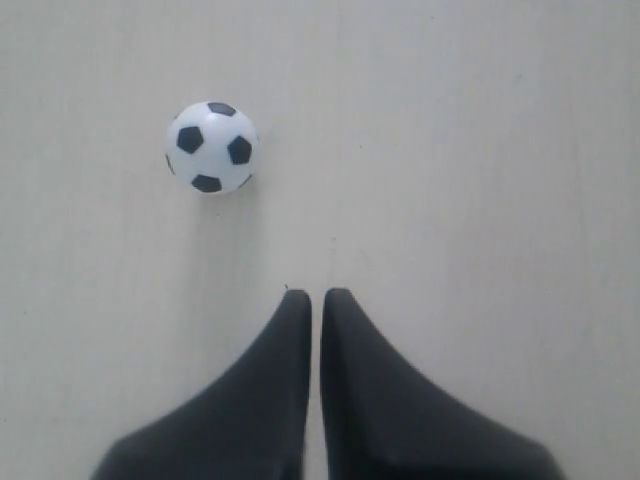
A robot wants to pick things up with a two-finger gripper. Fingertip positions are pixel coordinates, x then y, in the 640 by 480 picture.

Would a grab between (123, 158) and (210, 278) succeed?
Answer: No

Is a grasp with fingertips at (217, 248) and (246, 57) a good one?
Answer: Yes

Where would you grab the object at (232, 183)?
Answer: [[210, 220], [255, 86]]

